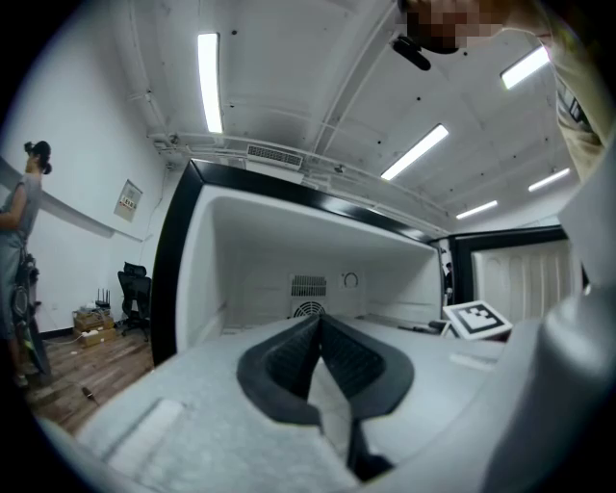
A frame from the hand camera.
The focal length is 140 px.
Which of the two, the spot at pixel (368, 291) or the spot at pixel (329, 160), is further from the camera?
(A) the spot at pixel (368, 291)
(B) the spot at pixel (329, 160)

(B) the spot at pixel (329, 160)

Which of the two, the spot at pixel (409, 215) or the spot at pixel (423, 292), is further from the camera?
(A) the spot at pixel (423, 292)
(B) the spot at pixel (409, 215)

(B) the spot at pixel (409, 215)

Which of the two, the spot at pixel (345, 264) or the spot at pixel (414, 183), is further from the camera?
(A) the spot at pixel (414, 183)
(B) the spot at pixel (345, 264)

(A) the spot at pixel (414, 183)

